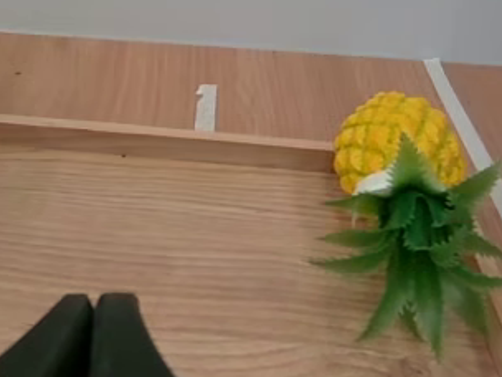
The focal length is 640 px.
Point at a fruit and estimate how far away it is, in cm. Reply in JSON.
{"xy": [367, 141], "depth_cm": 28.6}
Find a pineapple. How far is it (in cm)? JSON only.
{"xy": [400, 161], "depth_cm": 25.5}
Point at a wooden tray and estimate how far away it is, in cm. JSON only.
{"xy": [37, 210], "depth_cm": 31.4}
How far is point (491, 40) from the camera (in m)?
0.459
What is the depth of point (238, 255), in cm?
29.3
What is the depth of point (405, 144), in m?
0.251
